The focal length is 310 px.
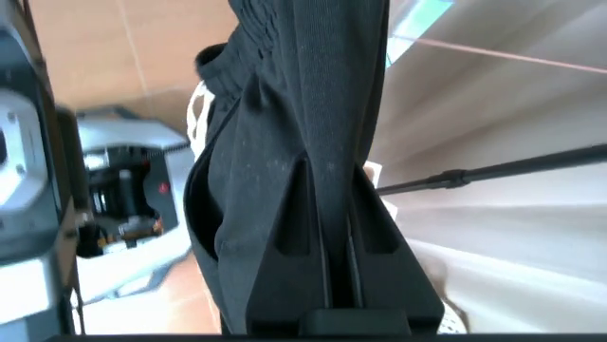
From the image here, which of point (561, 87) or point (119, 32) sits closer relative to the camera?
point (561, 87)

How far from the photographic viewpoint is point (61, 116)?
0.426 meters

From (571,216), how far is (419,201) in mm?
550

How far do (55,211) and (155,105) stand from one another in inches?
37.36

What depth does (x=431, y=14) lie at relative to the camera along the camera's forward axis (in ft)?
2.362

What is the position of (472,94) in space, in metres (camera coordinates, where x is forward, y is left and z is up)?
(0.699, -0.403, 0.176)

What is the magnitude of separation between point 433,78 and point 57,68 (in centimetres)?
133.4

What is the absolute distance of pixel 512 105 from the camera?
62.1cm

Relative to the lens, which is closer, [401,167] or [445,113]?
[445,113]

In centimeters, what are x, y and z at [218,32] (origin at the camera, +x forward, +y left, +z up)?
(129.1, 34.8, 58.6)

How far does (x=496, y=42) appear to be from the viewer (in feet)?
2.020

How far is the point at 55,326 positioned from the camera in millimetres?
317

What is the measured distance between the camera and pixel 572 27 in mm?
455

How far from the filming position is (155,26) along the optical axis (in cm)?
123.8

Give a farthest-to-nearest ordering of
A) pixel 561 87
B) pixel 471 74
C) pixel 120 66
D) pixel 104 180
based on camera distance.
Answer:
pixel 120 66 → pixel 104 180 → pixel 471 74 → pixel 561 87

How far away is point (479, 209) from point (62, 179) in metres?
0.905

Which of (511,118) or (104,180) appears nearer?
(511,118)

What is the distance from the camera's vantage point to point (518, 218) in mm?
676

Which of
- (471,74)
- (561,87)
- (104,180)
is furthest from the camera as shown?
(104,180)

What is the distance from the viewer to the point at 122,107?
38.91 inches

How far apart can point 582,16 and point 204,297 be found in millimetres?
1304

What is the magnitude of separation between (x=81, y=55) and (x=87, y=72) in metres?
0.073

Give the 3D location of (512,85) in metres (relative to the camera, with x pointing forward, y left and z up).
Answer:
(0.599, -0.426, 0.170)
